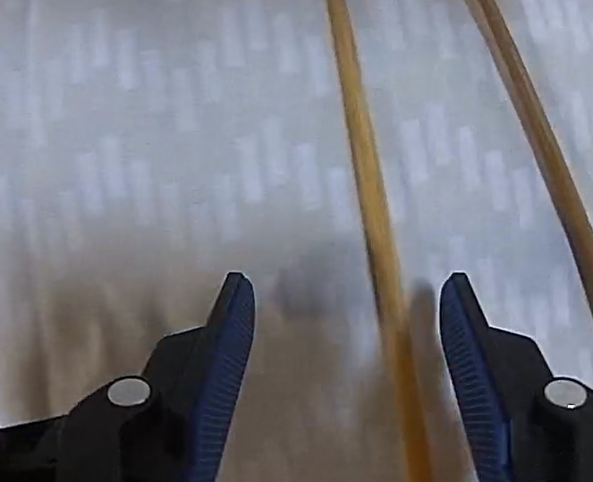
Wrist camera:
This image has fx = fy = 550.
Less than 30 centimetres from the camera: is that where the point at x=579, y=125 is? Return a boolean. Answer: True
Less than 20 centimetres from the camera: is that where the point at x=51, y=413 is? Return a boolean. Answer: True
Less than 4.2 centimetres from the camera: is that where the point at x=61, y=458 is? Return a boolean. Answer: False
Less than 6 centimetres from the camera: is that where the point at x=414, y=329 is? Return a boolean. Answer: False
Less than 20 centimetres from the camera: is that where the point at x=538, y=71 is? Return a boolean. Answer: True
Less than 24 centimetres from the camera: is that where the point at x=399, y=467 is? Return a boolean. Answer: True
